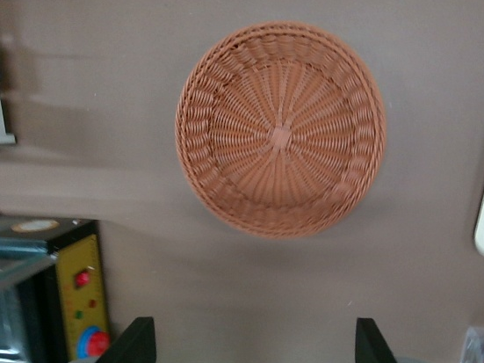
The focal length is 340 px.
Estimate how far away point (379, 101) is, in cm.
44.8
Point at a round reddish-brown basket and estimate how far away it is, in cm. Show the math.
Location: (279, 116)
Edges: (280, 22), (280, 237)
Span in pixels = 237 - 22 = 215 px
Real span ~ 28.9 cm
Distance from the camera = focal length * real span / span in pixels = 340 * 28.9 / 215 = 45.7 cm
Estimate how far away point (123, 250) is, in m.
0.60
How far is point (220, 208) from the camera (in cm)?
50.4
